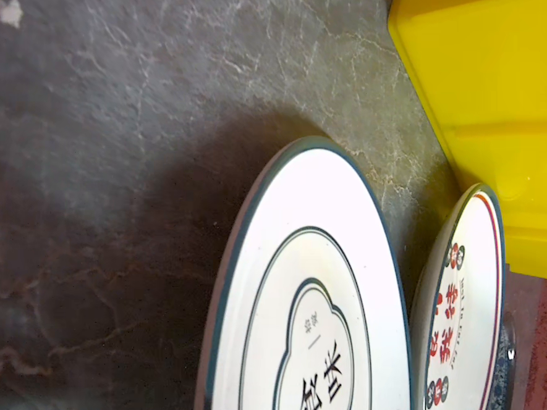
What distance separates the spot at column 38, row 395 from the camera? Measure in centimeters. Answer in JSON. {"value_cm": 9.2}
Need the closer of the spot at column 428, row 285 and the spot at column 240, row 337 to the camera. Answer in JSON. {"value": "spot at column 240, row 337"}
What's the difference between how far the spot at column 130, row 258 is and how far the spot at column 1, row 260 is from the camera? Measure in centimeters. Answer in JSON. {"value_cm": 2.8}
